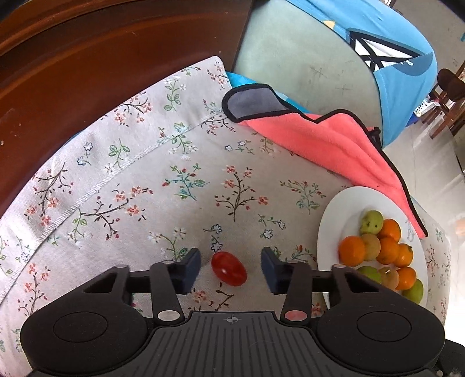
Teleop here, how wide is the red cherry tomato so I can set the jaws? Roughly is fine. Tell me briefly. Probably around 21 millimetres.
